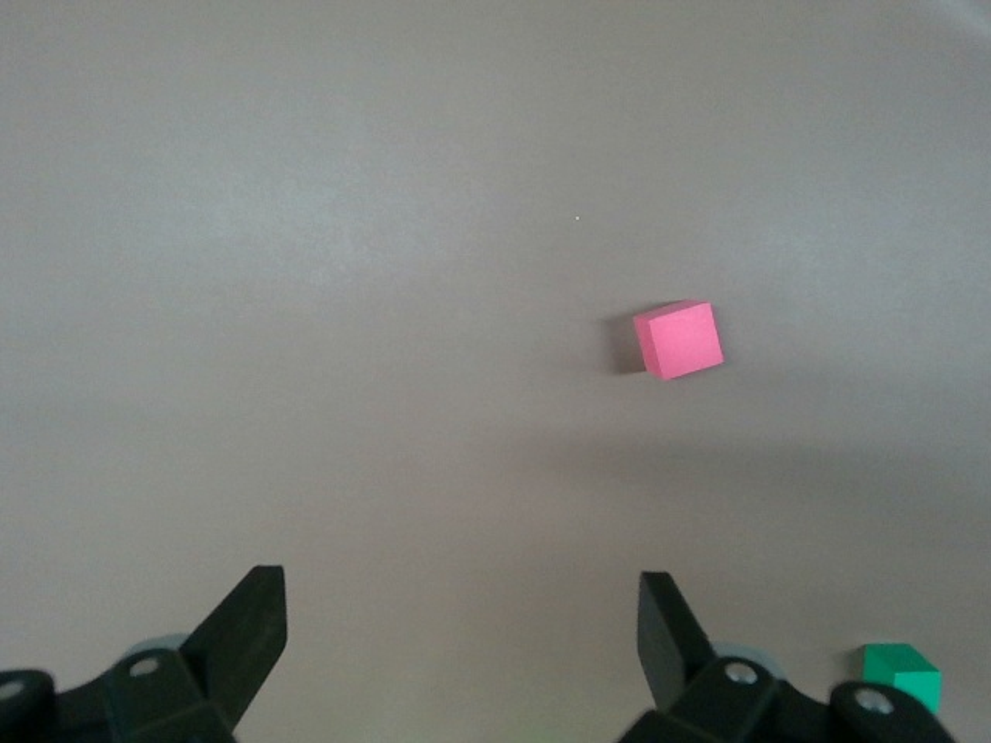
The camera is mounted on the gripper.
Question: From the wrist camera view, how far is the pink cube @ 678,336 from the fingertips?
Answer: Estimated at 43.9 cm.

